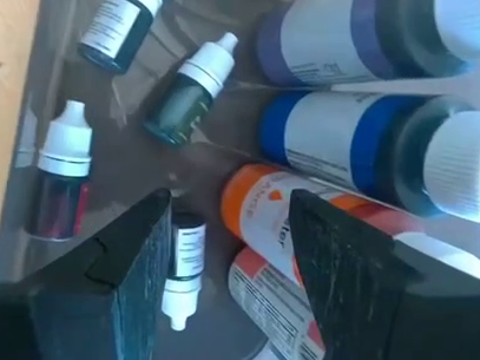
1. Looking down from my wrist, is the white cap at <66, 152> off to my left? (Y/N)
Y
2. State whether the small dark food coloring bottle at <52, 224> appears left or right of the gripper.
left
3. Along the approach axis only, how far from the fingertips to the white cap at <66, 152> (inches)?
1.0 in
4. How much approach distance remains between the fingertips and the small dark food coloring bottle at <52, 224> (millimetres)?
19 mm
